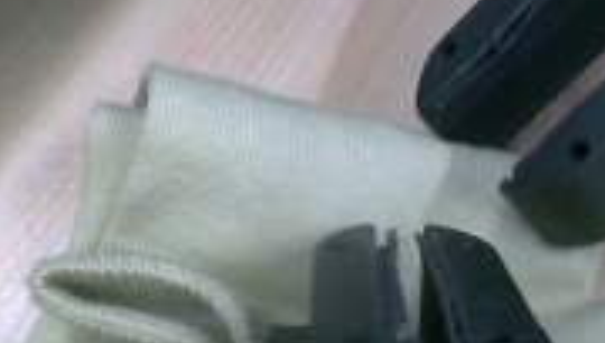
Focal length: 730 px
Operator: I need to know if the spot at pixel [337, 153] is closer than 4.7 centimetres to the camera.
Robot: No
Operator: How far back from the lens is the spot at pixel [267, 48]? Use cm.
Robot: Approx. 14.7 centimetres
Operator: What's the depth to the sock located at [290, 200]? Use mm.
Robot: Approx. 106 millimetres
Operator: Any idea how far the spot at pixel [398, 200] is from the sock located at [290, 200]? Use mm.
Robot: Approx. 17 millimetres
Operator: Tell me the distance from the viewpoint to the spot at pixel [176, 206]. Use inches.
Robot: Approx. 4.1 inches
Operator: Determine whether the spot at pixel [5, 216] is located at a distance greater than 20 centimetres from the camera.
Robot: No
